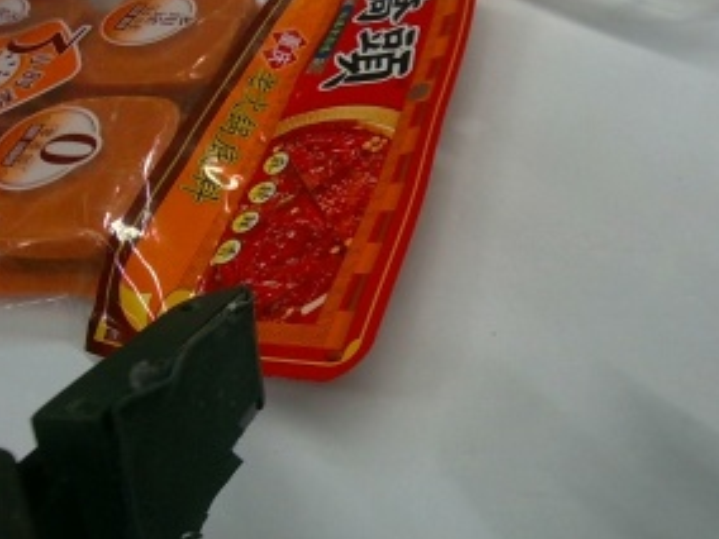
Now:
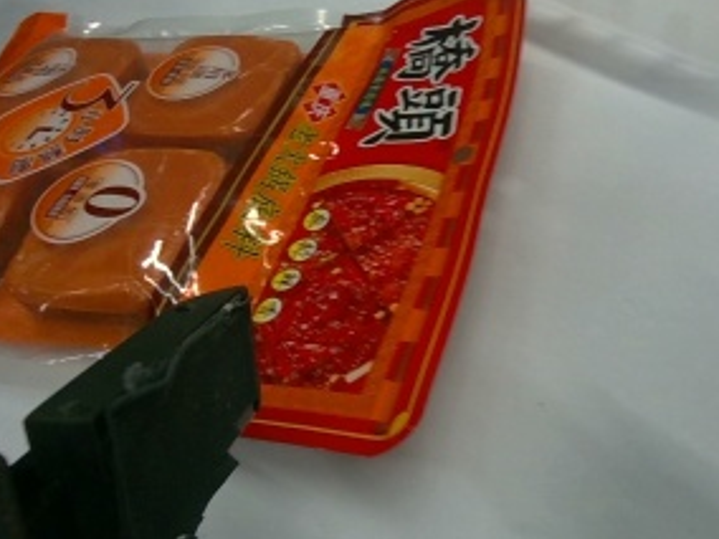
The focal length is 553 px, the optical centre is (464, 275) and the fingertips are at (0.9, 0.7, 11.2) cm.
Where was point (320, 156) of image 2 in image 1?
[279, 102]
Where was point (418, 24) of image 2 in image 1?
out of view
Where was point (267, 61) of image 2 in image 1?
[222, 8]
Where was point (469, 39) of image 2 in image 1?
out of view
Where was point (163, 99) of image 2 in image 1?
[117, 45]
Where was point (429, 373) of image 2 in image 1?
[380, 302]
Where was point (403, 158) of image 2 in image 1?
[361, 99]
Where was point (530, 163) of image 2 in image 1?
[490, 104]
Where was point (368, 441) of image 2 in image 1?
[321, 367]
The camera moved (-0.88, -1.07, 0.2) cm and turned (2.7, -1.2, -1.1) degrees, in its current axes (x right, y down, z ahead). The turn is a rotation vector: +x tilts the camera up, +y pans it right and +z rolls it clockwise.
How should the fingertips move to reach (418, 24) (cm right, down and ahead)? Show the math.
In image 1: out of view, so can't triangulate
Depth: about 21.5 cm
Right of the camera = (x - centre x) * depth / focal length = (418 - 464) * 21.5 / 553 = -1.8 cm
Down from the camera = (y - centre y) * depth / focal length = (24 - 275) * 21.5 / 553 = -9.8 cm
Offset = (right, down, depth) - fingertips = (-1.8, -9.8, 21.5) - (0.9, 0.7, 11.2) = (-2.7, -10.5, 10.3) cm
If I closed now, would that point be between the fingertips? no
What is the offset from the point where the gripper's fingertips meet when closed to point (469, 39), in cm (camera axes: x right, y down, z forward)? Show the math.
In image 1: out of view, so can't triangulate
Depth: about 19.8 cm
Right of the camera = (x - centre x) * depth / focal length = (469 - 464) * 19.8 / 553 = 0.2 cm
Down from the camera = (y - centre y) * depth / focal length = (39 - 275) * 19.8 / 553 = -8.4 cm
Offset = (right, down, depth) - fingertips = (0.2, -8.4, 19.8) - (0.9, 0.7, 11.2) = (-0.7, -9.1, 8.6) cm
If I closed now, would that point be between the fingertips? no
